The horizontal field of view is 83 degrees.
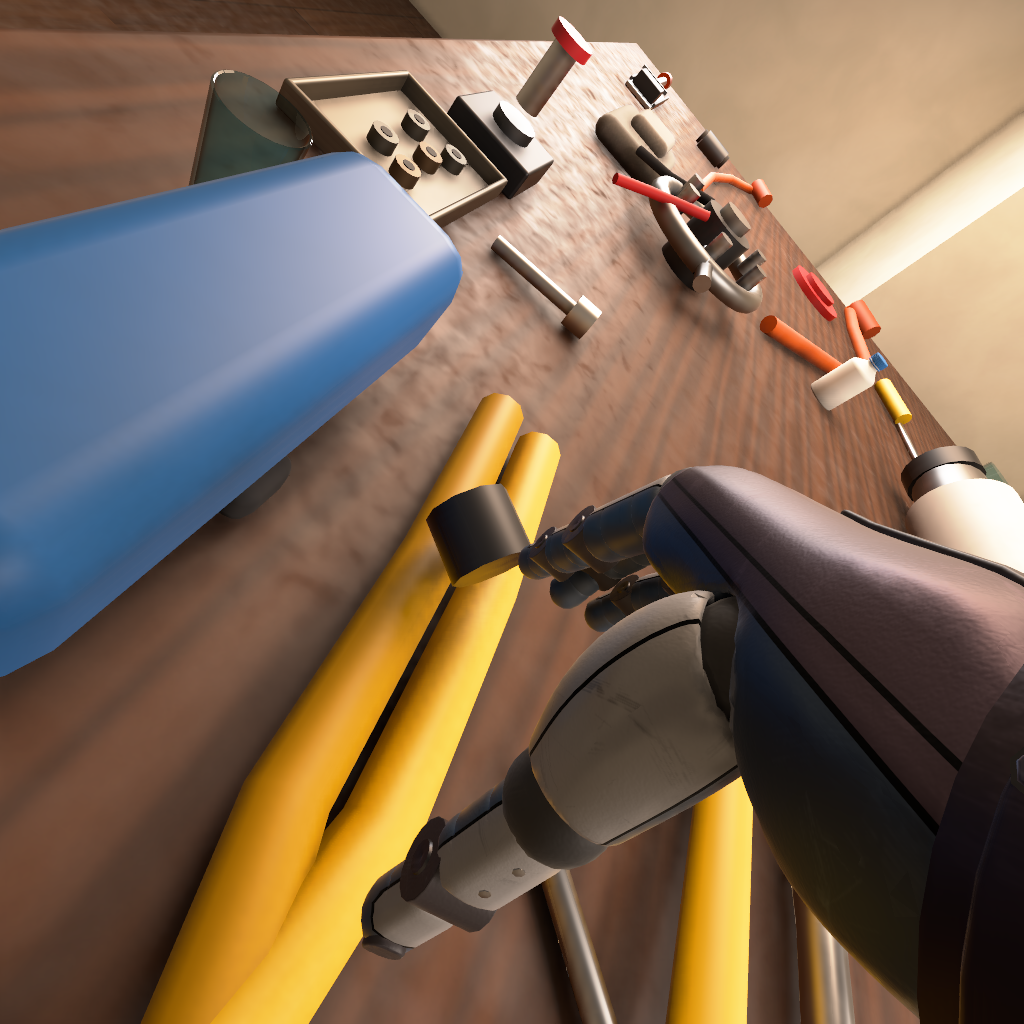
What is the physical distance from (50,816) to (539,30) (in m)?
3.622

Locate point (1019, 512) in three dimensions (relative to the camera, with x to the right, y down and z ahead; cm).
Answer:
(86.6, 0.1, 97.8)

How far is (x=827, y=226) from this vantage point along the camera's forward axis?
2917 millimetres

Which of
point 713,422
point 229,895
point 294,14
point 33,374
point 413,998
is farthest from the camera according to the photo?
point 294,14

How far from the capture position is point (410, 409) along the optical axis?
0.399 metres

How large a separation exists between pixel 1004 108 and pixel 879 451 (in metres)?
2.317

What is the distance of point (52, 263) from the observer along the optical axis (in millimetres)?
167

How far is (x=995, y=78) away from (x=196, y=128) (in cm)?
341.2

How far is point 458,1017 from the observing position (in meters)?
0.243

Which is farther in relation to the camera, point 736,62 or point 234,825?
point 736,62

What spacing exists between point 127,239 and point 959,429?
3.174 m

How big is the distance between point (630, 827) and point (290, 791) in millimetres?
173

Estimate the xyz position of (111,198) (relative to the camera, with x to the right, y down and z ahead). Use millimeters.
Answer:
(-226, -177, 324)

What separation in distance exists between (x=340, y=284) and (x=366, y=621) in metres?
0.150

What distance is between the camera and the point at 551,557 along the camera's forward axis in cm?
16.4

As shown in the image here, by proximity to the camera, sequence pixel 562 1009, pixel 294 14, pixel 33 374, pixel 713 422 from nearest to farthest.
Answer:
pixel 33 374
pixel 562 1009
pixel 713 422
pixel 294 14

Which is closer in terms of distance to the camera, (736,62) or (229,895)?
(229,895)

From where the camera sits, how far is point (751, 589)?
72 millimetres

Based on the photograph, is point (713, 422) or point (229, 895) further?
point (713, 422)

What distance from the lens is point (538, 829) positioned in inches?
3.33

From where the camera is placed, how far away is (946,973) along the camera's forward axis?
1.54 inches

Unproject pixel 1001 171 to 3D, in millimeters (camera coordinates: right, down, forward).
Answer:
(1888, -1313, 2211)

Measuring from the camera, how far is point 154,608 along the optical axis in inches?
9.54
